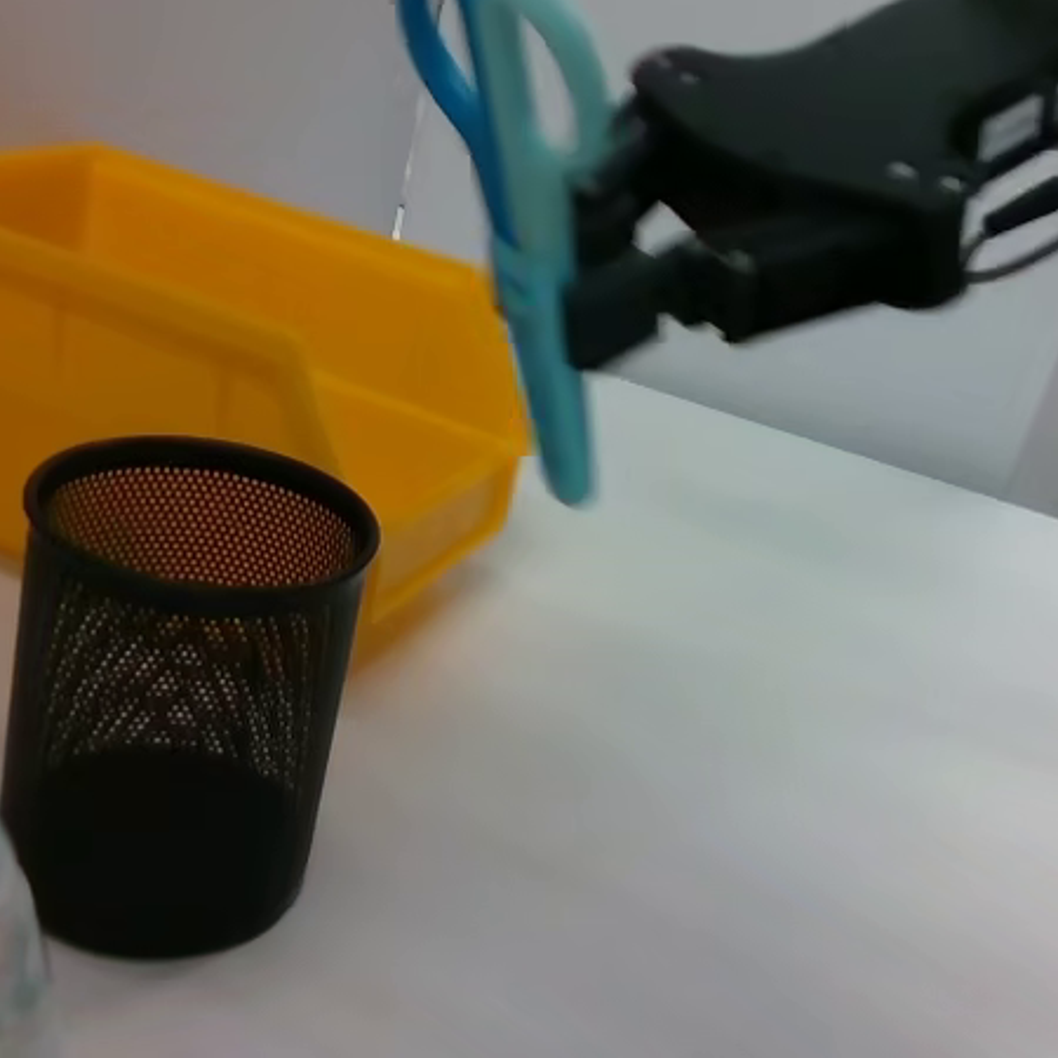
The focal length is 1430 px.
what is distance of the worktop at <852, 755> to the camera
I'd estimate 51.7 cm.

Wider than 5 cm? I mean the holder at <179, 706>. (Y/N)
Y

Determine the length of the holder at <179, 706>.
Roughly 12.9 cm at its longest.

